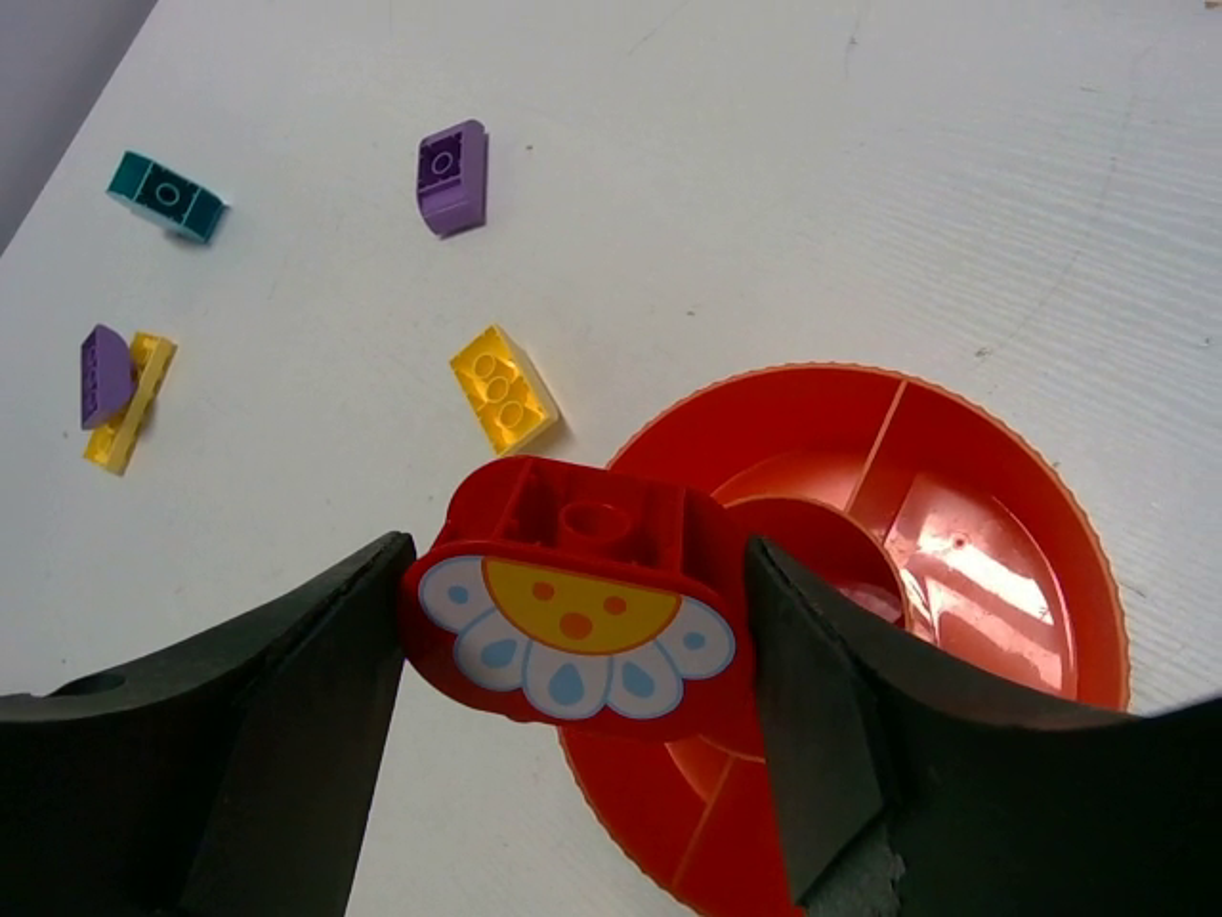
how long is the purple lego near (451, 180) actually, not in the image
Answer: 58 mm
I'd like to know the width of the purple lego near (451, 180).
Answer: 38 mm
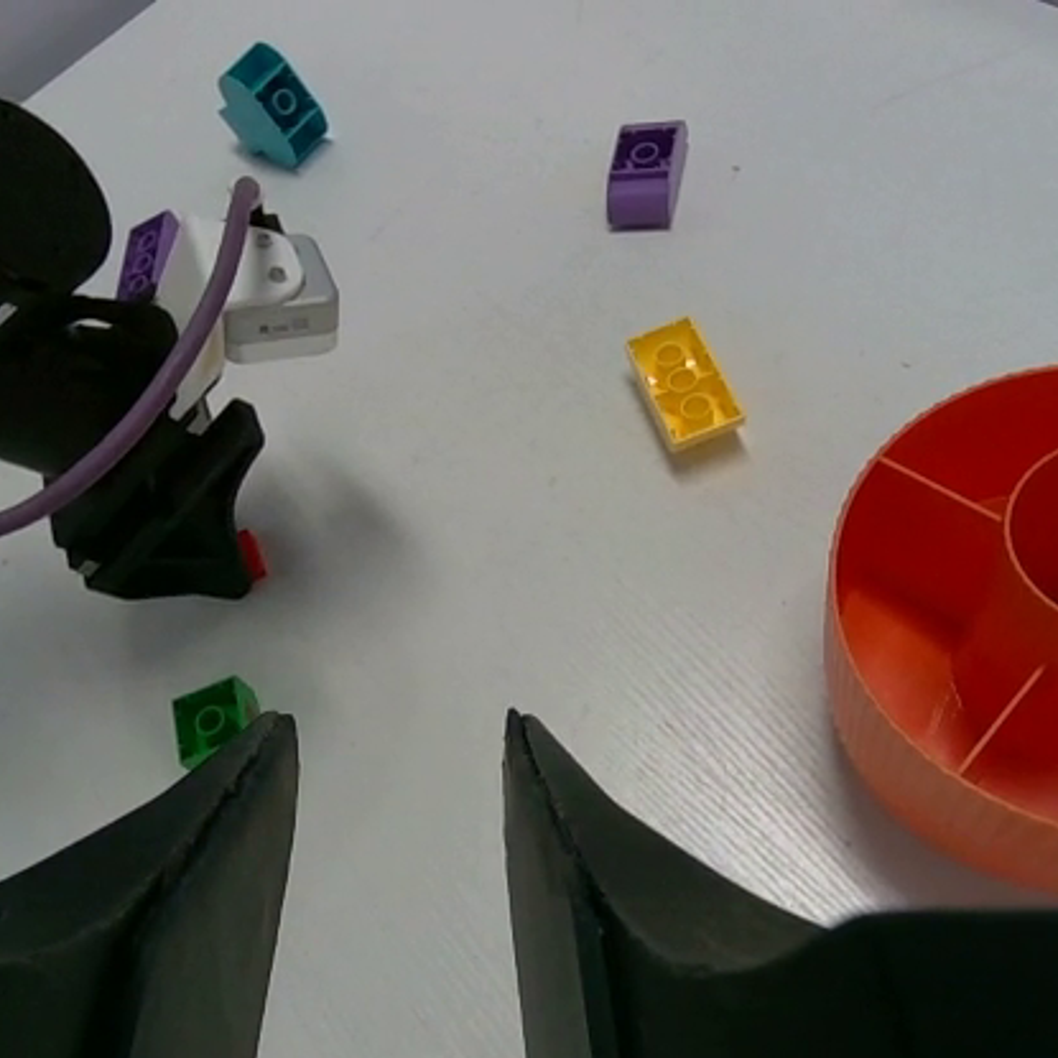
I'd like to know the width of the yellow lego near (692, 406).
Answer: 32 mm
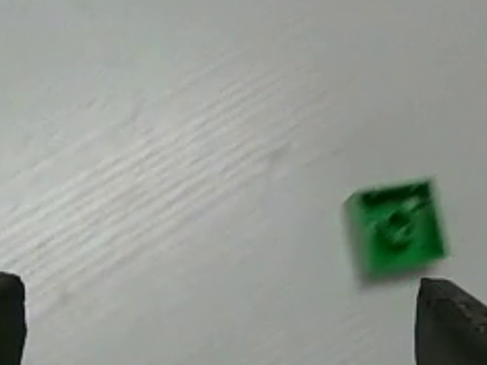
I'd like to know the width of the green lego near (392, 218).
Answer: 35 mm
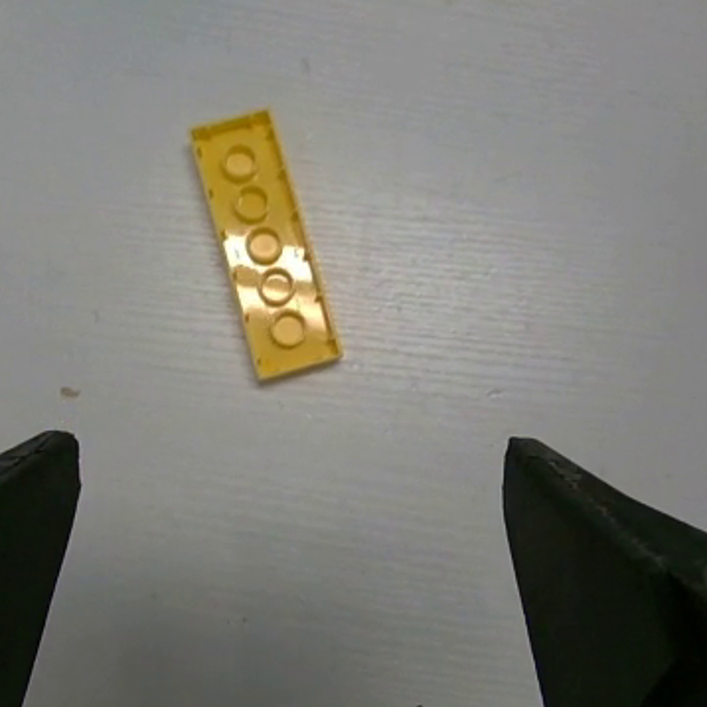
I'd like to know the width of the yellow lego plate near (271, 261).
Answer: 30 mm
